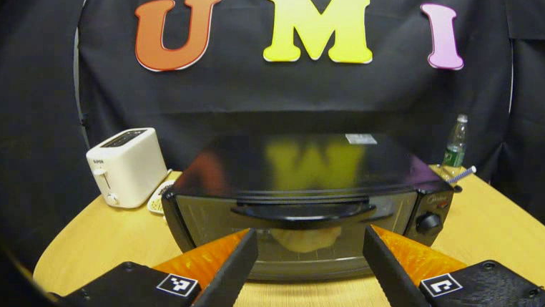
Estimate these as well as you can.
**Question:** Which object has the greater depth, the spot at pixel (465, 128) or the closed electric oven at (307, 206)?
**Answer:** Farther: the spot at pixel (465, 128)

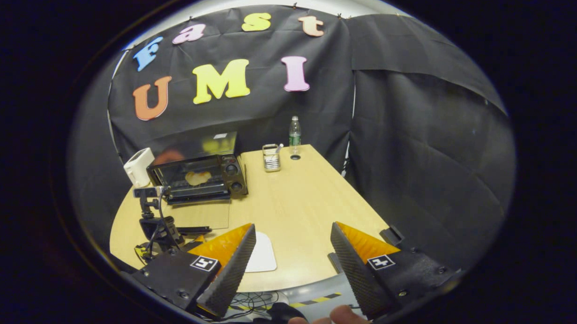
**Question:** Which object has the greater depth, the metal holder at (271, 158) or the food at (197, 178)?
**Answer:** Farther: the metal holder

